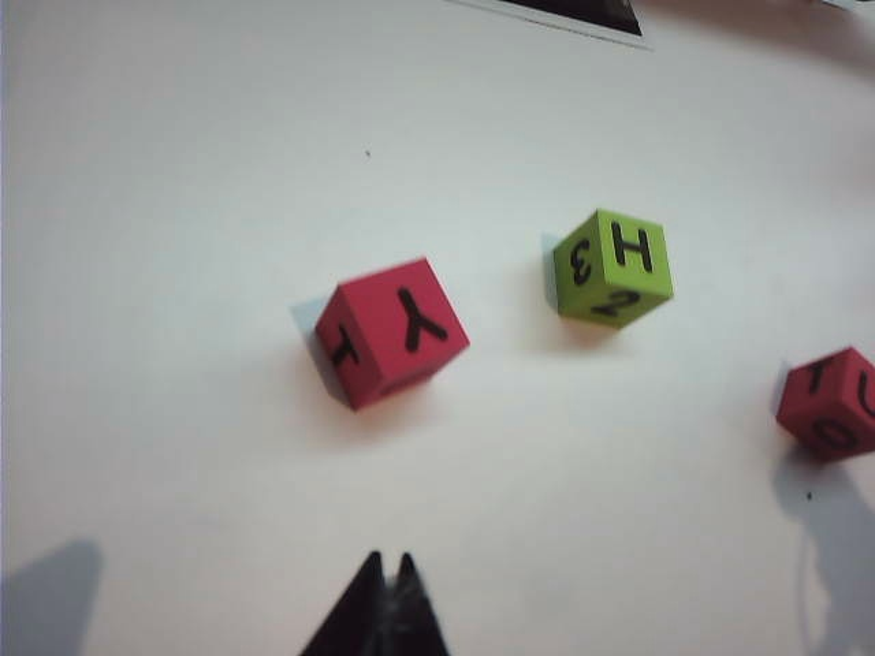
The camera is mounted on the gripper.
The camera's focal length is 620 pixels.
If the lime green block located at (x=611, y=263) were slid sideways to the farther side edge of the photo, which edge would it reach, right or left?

Left

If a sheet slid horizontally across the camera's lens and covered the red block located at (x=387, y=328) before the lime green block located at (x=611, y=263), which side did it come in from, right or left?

Left

